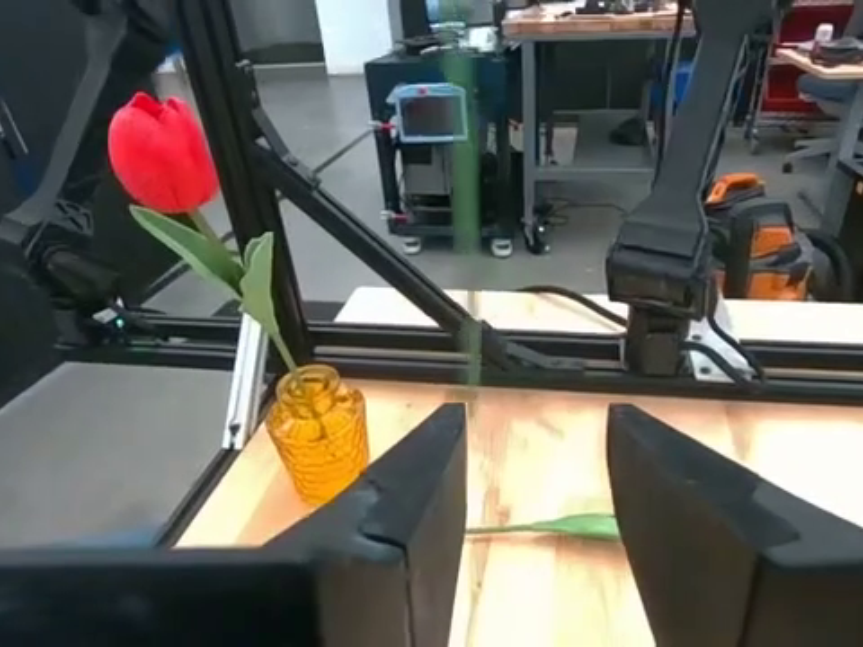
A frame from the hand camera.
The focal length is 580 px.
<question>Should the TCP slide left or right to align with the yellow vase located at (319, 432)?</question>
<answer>Left.</answer>
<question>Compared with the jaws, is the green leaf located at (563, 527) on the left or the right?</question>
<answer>Right.</answer>
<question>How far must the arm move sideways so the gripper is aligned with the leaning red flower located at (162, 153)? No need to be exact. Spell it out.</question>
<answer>Left: thirteen centimetres.</answer>
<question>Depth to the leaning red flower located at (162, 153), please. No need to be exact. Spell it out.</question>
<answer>Twenty-two centimetres.</answer>
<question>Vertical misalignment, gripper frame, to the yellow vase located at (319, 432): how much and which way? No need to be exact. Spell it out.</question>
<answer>Down: sixteen centimetres.</answer>
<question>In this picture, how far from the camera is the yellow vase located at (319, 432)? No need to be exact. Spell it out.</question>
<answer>Forty-two centimetres.</answer>
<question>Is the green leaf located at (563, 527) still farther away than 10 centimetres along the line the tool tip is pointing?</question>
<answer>Yes.</answer>
